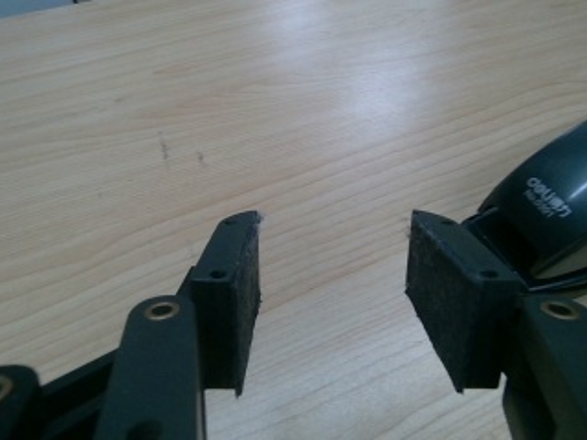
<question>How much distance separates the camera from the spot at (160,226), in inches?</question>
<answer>8.7 inches</answer>
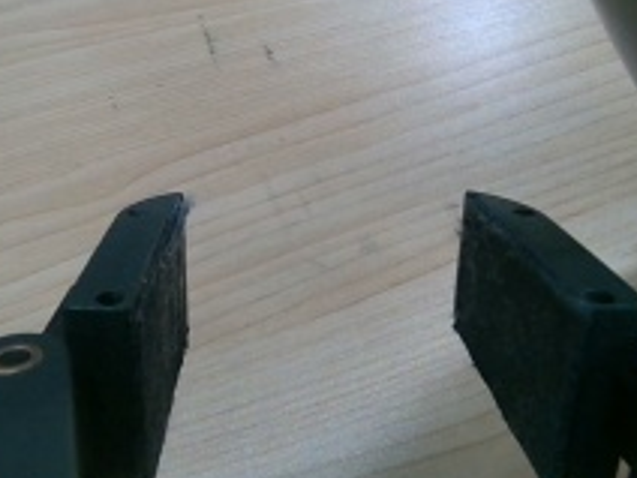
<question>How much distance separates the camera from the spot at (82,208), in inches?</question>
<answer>8.3 inches</answer>
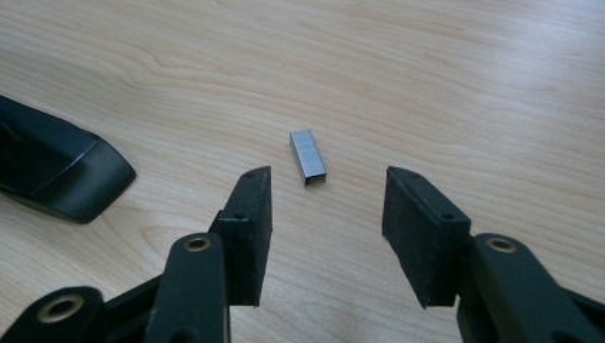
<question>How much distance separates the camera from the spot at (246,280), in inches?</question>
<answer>3.0 inches</answer>
